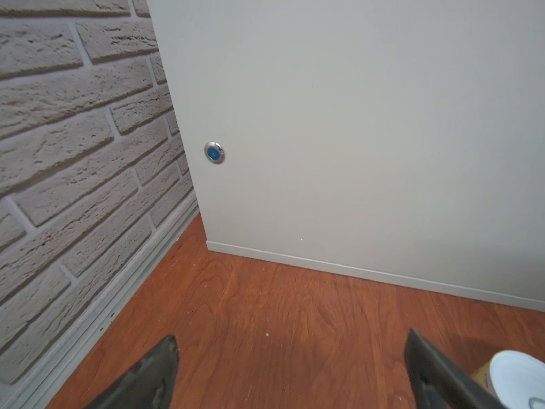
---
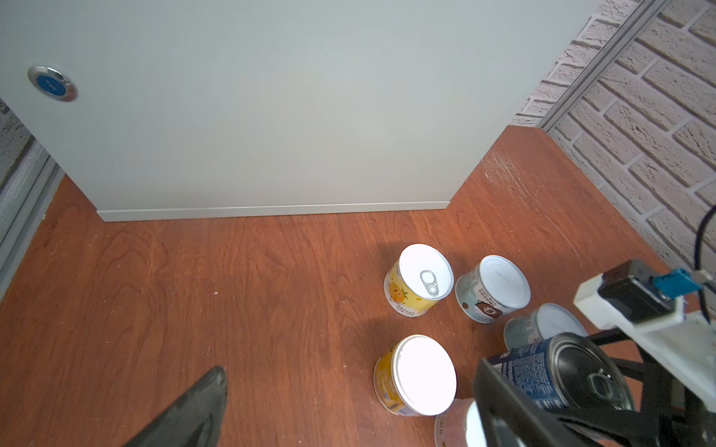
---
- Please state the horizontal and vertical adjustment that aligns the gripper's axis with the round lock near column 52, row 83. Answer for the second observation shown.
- I'd say 237 millimetres left and 98 millimetres up.
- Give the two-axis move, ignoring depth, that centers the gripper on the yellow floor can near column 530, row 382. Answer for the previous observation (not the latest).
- About 224 millimetres right and 140 millimetres down.
